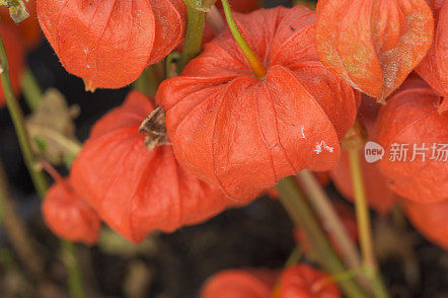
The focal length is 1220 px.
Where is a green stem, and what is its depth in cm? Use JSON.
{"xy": [374, 272], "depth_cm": 47.9}
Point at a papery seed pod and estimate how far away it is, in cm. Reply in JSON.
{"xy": [258, 109], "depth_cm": 34.3}
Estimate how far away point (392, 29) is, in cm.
32.7
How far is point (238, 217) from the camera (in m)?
0.630
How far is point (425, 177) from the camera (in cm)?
37.0
